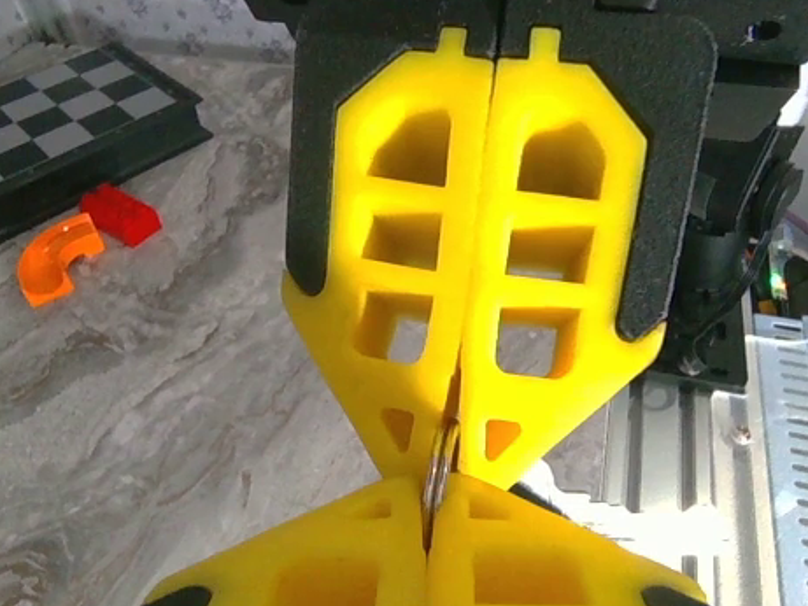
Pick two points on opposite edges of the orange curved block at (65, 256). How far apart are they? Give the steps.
True size ≈ 6.7 cm
Opposite edges: (22, 285), (99, 234)
Size in the image = sqrt((99 - 22)^2 + (285 - 234)^2) = 92 px
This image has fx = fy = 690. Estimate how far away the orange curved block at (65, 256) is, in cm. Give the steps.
Depth = focal length * true size / size in the image = 690 * 6.7 / 92 = 50.2 cm
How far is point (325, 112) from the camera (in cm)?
9.1
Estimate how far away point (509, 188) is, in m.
0.088
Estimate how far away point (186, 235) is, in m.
0.554
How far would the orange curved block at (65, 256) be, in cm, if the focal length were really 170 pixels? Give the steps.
Depth = focal length * true size / size in the image = 170 * 6.7 / 92 = 12.4 cm
